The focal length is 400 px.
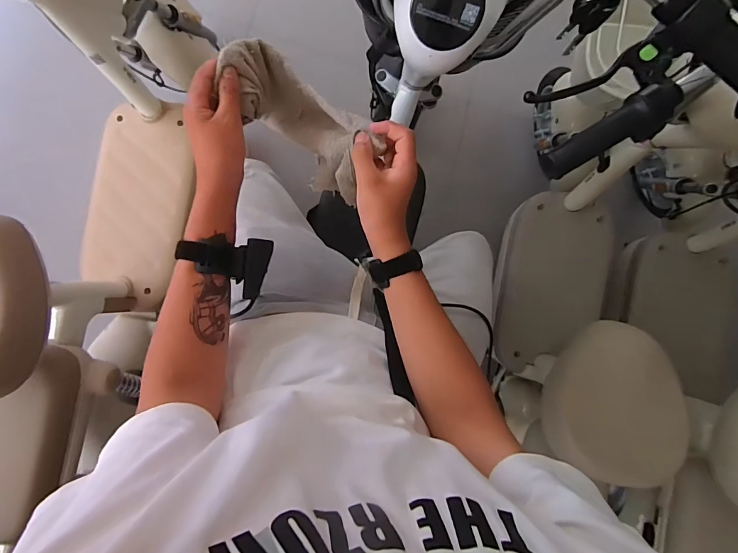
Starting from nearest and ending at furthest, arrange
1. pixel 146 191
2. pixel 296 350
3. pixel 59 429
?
pixel 296 350 → pixel 59 429 → pixel 146 191

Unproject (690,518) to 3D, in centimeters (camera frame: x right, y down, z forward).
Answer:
(71.5, 53.9, 94.3)

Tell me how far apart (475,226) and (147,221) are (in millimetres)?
1253

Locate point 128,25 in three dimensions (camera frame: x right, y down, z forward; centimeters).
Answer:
(-50.7, -52.8, 78.7)

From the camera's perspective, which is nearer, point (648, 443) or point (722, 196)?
point (648, 443)

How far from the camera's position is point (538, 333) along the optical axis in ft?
3.670

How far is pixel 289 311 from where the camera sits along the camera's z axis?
49.6cm

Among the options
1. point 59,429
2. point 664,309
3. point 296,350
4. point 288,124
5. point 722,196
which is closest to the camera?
point 296,350

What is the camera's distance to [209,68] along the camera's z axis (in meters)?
0.401

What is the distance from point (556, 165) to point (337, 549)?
0.447m

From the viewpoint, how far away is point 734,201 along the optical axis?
1049mm

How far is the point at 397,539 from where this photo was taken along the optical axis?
0.785 ft

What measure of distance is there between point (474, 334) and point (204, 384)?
0.414 m

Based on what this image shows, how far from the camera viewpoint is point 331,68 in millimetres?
1457

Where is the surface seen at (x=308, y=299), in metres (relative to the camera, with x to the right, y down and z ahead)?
(-0.080, 0.029, 0.512)

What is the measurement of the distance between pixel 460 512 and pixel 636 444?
1.916 feet

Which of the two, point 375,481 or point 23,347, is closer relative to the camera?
point 375,481

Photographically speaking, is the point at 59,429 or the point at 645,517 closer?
the point at 59,429

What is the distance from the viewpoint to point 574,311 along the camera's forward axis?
1.117m

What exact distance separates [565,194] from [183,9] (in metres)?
1.125

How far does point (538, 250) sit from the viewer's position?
115.1cm

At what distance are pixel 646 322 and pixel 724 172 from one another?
1.518 feet

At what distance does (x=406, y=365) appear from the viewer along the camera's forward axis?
1.552 feet
